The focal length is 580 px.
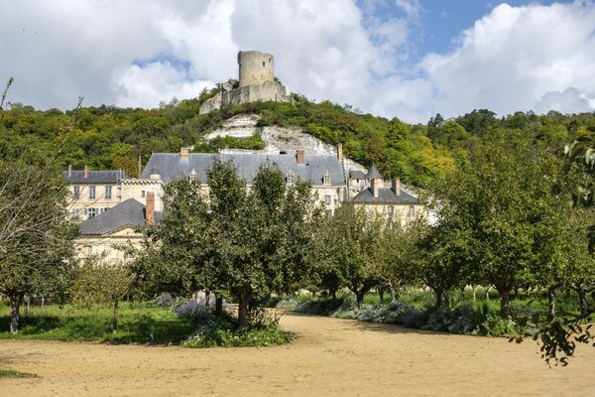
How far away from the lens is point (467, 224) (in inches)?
860

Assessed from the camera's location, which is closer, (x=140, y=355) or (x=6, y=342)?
(x=140, y=355)

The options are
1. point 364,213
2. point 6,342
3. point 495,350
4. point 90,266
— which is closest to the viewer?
point 495,350

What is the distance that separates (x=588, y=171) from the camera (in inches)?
119

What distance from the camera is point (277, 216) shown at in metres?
19.5

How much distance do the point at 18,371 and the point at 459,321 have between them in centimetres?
1556

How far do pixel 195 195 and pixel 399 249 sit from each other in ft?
44.3

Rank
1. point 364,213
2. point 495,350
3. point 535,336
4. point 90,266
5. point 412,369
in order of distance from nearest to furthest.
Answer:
point 535,336 < point 412,369 < point 495,350 < point 90,266 < point 364,213

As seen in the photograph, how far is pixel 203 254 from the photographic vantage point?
18578mm

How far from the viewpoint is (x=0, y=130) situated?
12.0m

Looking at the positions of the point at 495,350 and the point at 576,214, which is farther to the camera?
the point at 576,214

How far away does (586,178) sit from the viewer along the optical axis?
355 cm

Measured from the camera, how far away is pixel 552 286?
72.0 feet

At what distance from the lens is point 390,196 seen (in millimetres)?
61875

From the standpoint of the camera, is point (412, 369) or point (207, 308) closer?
point (412, 369)

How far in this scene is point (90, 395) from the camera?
433 inches

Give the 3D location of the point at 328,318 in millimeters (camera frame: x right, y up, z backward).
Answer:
(1748, -6689, -32250)

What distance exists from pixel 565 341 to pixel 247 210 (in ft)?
53.3

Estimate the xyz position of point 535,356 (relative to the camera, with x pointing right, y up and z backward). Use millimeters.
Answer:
(6478, -4296, -15648)

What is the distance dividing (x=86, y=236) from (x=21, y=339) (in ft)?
86.4

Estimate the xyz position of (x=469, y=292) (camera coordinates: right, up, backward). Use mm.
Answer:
(12029, -6552, -40281)

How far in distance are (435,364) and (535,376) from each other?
8.60 ft

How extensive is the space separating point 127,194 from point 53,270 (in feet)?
133
